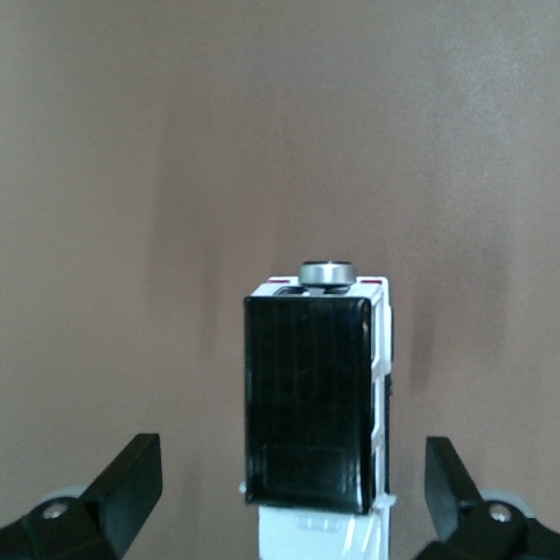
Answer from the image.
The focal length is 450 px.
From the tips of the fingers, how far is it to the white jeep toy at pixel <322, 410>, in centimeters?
Approx. 4.1 centimeters
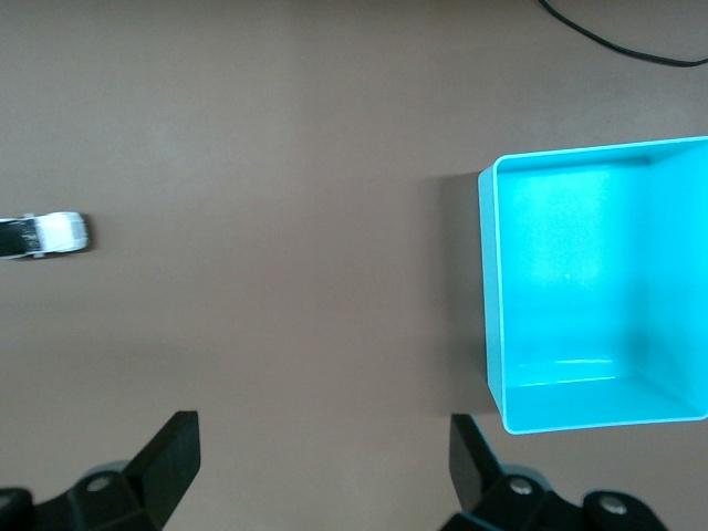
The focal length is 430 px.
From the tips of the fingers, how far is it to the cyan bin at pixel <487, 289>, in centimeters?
Approx. 41.2 centimeters
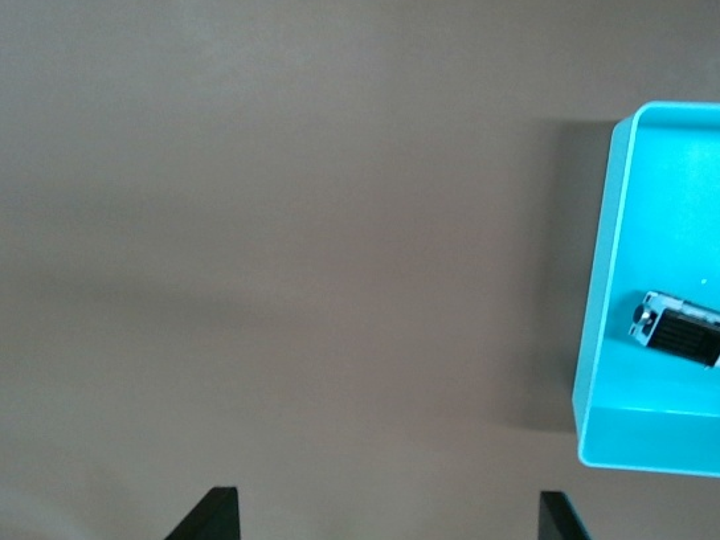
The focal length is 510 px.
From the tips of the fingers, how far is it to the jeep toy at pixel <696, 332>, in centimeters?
Approx. 37.9 centimeters
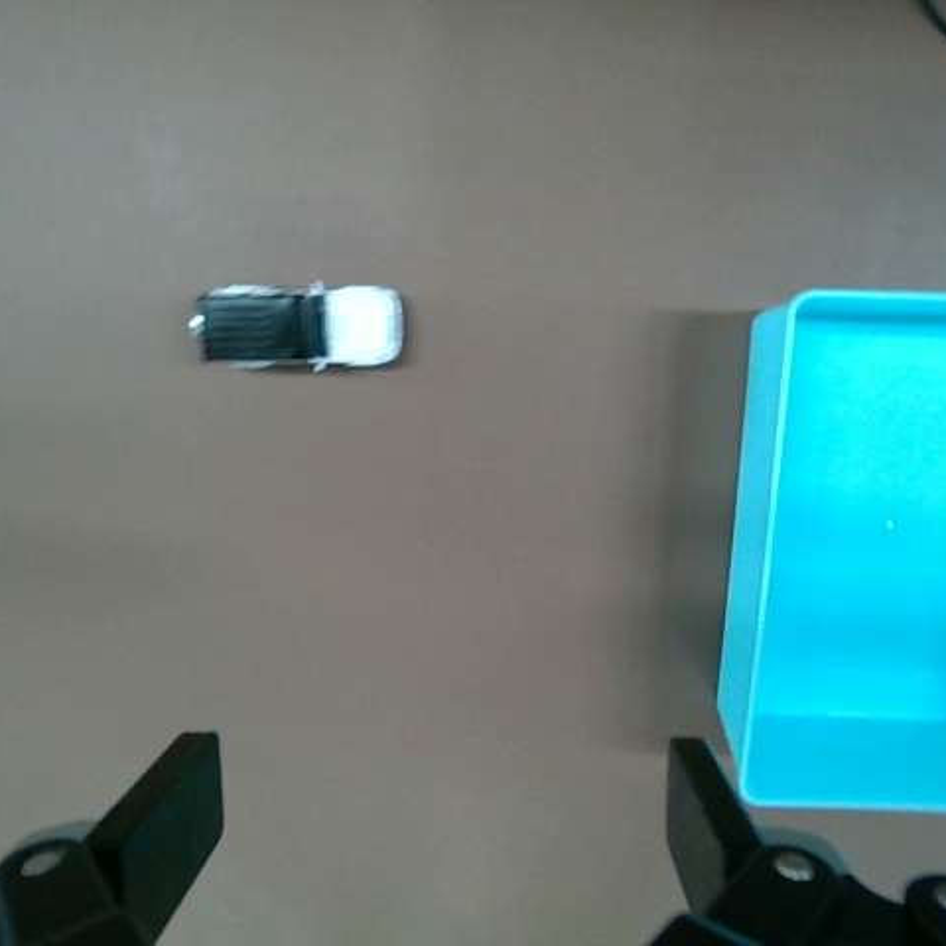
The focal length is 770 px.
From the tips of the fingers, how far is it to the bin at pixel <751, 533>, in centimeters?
Approx. 35.8 centimeters
